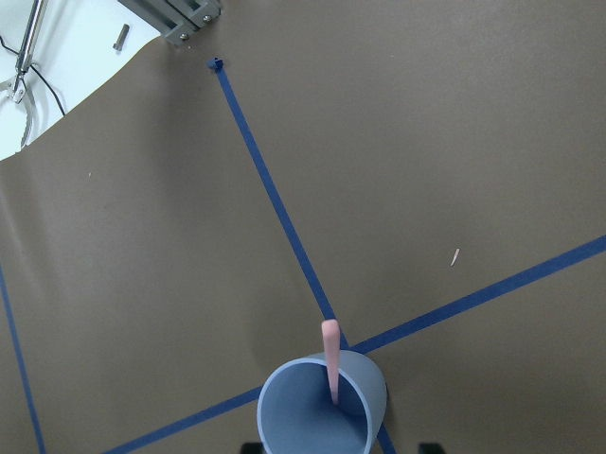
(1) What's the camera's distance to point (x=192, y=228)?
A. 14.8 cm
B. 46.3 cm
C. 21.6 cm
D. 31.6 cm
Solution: B.
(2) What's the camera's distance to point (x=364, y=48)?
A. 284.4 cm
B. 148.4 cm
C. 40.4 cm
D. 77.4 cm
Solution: C.
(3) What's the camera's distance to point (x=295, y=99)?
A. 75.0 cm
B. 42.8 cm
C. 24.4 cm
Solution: B.
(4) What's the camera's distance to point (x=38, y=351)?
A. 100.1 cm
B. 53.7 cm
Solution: B.
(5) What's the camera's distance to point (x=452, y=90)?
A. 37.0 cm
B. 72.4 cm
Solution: A.
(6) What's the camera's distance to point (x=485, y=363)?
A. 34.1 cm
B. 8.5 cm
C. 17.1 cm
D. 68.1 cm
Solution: A.
